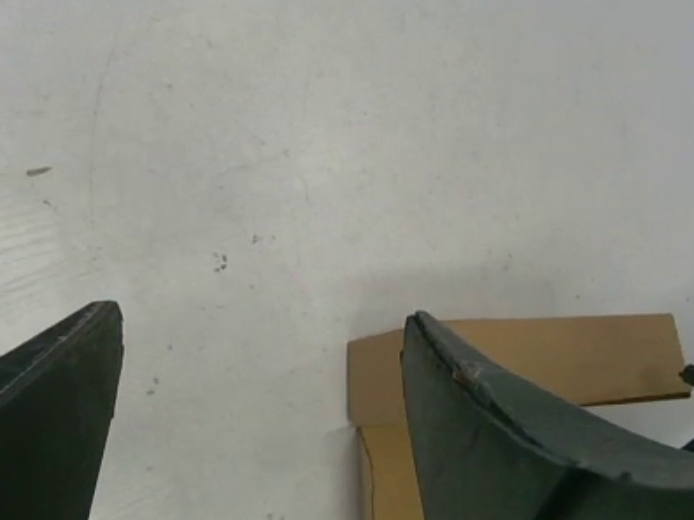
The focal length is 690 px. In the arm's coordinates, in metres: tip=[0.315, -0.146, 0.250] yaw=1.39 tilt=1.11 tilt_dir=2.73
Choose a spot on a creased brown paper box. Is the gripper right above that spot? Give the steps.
Creased brown paper box: pixel (610, 358)
Spot straight below the gripper: (85, 346)
Error right in the picture ≈ 0.270 m
Error up in the picture ≈ -0.004 m
Picture right, in the arm's axes = (cos(yaw), sin(yaw)) = (cos(1.39), sin(1.39)) = (0.180, 0.984)
Picture up, in the arm's axes = (-sin(yaw), cos(yaw)) = (-0.984, 0.180)
Move = error right × picture right + error up × picture up = 0.270 × (0.180, 0.984) + (-0.004) × (-0.984, 0.180) = (0.053, 0.265) m
Target = tip + move = (0.315, -0.146) + (0.053, 0.265) = (0.368, 0.119) m
Distance to move = √(0.053² + 0.265²) = 0.270 m
Lined up (within 0.02 m)? 0.270 ≥ 0.02, so no
